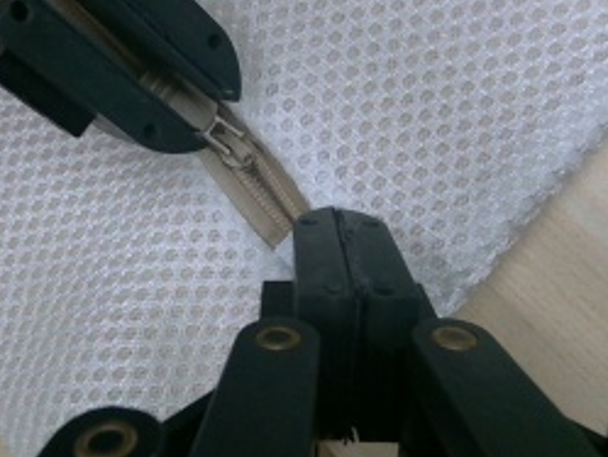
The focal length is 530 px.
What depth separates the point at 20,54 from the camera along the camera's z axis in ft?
0.260

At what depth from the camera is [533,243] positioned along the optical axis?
0.109 meters

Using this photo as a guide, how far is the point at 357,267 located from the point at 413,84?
0.048 meters

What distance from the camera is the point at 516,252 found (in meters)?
0.109

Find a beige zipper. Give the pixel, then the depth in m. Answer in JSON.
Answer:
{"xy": [267, 191], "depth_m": 0.104}

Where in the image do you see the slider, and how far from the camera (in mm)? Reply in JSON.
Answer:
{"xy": [225, 138], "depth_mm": 115}

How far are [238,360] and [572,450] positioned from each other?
0.115 feet

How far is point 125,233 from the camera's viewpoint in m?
0.105

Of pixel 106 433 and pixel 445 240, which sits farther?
pixel 445 240

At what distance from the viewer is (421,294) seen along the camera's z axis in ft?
0.249

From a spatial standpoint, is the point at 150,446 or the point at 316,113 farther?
the point at 316,113

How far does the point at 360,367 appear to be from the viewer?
0.237 ft

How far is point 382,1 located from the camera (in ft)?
0.381

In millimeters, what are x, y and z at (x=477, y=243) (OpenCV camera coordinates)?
(31, 3, 97)

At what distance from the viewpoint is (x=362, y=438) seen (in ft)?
0.247

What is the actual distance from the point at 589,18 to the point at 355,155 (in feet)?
0.187

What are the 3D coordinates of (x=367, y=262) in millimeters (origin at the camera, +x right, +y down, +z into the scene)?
(9, 5, 78)

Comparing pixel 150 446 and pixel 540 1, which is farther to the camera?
pixel 540 1

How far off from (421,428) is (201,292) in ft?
0.165
